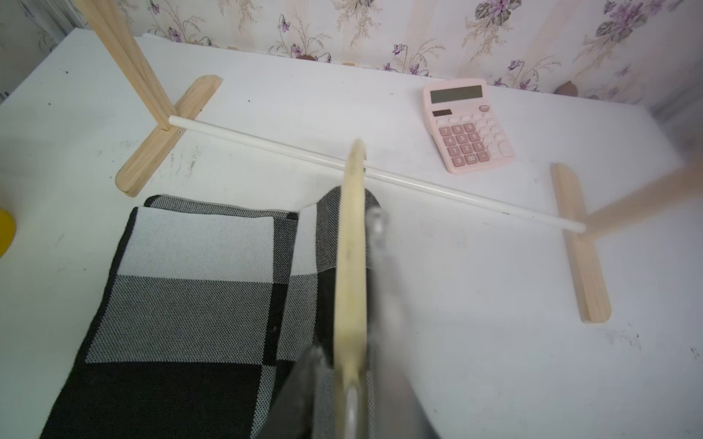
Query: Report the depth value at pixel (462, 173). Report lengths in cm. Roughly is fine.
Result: 38
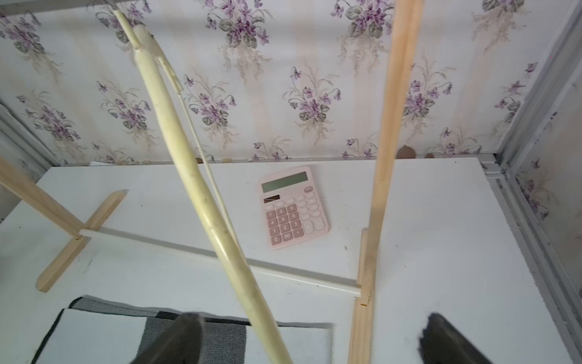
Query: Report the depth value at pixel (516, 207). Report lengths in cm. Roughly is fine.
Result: 51
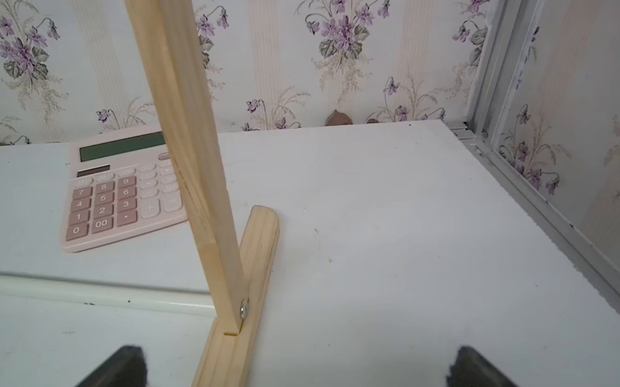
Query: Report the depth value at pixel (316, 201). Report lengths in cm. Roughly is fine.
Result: 34
